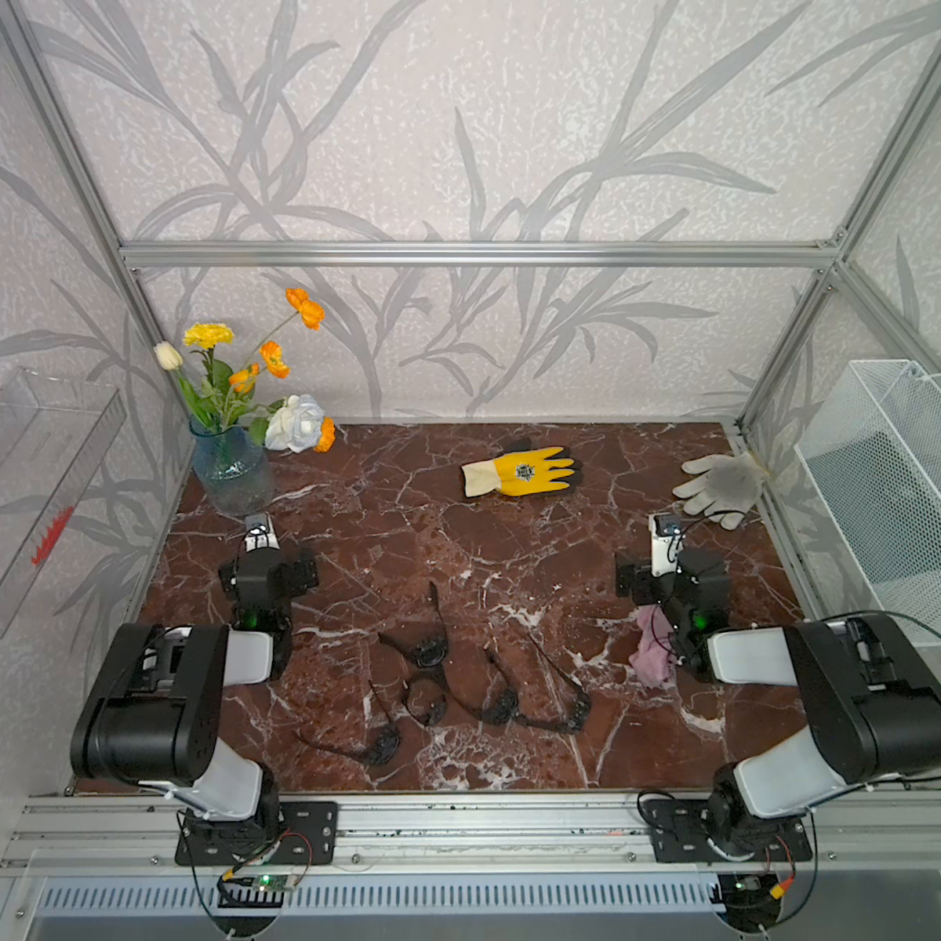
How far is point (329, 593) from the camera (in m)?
0.98
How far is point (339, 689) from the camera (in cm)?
87.6
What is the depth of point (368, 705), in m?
0.86
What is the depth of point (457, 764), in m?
0.81
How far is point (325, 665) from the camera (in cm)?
89.7
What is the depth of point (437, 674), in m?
0.87
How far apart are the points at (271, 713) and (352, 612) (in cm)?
19.2
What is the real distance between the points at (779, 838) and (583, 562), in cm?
45.8
